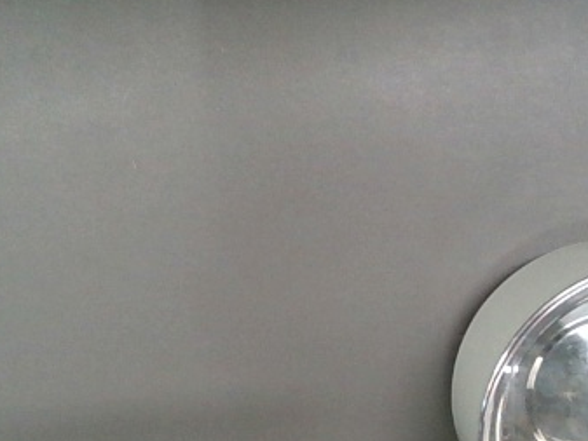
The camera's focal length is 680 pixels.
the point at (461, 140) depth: 56 cm.
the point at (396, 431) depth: 57 cm.
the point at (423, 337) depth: 56 cm.
